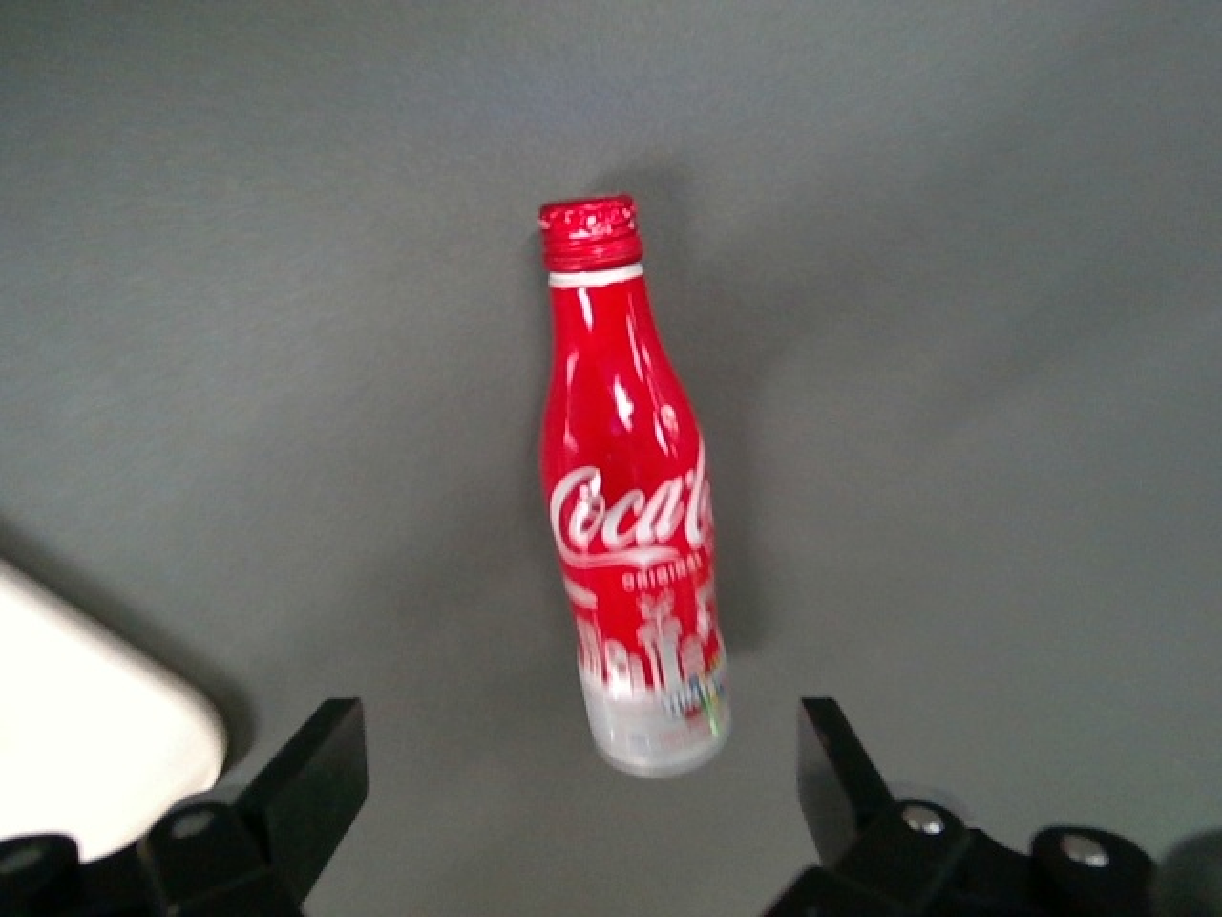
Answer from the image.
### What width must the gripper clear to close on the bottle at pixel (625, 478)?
4.6 cm

